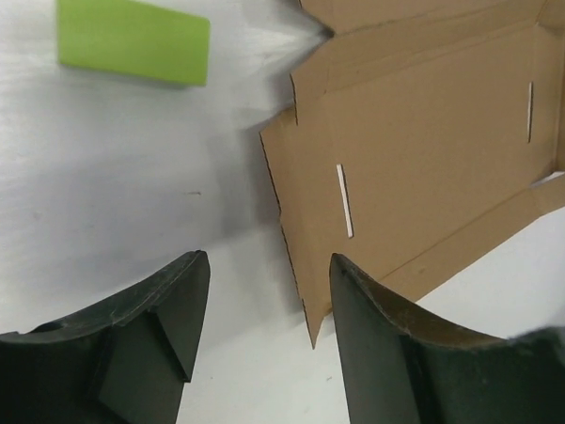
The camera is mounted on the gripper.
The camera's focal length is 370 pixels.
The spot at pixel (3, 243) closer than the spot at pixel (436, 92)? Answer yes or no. Yes
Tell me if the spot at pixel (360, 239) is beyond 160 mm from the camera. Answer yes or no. Yes
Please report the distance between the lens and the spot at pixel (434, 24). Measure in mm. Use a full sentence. The camera sees the spot at pixel (434, 24) at a depth of 226 mm.
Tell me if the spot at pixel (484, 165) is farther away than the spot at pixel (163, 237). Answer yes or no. Yes
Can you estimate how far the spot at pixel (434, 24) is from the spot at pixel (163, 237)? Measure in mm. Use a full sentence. The distance separating the spot at pixel (163, 237) and the spot at pixel (434, 24) is roughly 203 mm.
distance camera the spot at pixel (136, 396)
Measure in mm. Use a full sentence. The range from the camera to the spot at pixel (136, 396) is 78 mm.
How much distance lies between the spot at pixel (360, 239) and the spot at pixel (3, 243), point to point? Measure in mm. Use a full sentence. The straight-line distance between the spot at pixel (360, 239) and the spot at pixel (3, 243) is 189 mm.
